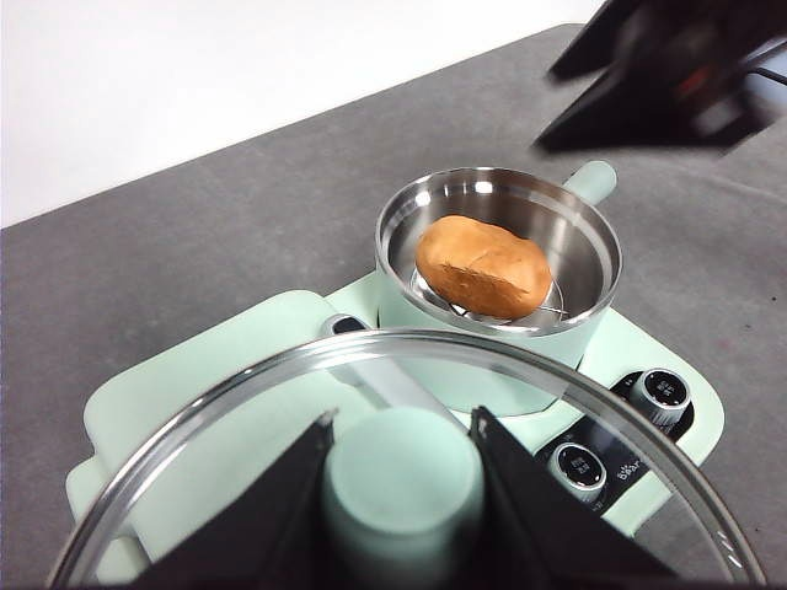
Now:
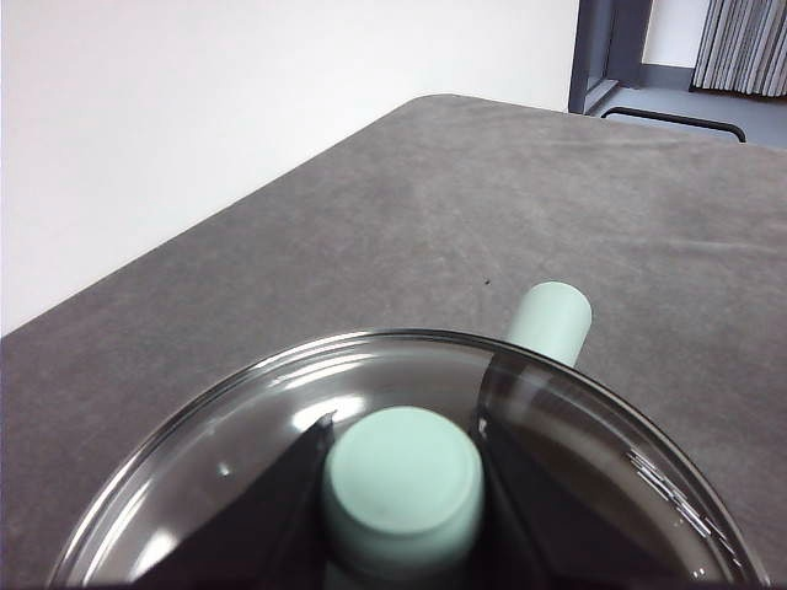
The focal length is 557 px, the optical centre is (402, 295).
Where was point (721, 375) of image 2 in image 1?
[703, 261]
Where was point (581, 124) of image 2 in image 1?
hidden
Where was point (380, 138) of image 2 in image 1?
[526, 52]
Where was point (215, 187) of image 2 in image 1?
[400, 65]
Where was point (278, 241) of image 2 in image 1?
[436, 114]
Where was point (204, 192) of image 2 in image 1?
[392, 67]
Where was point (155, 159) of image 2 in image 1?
[370, 37]
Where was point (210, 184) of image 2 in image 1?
[398, 63]
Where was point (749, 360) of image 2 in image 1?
[726, 258]
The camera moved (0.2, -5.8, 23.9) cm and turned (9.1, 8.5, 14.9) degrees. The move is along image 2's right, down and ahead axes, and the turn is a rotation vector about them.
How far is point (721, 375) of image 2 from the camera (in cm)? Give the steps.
Match in image 1: (703, 261)
Lens distortion: small
Corrected for the turn = (703, 261) rotated by (-9.1, -8.5, -14.9) degrees = (596, 287)
Parallax in x = 596 − 721 = -125 px
Pixels from centre = 596 − 402 = 194 px
Depth = (focal length × move right − pixels from centre × move ahead) / parallax = (557 × 0.2 − 194 × 23.9) / (-125) = (111.4 − 4636.6) / (-125) = -4525.2 / (-125) = 36.2 cm
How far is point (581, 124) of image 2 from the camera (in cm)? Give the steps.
Match in image 1: hidden, so can't triangulate
Estimated depth ≈ 68.9 cm
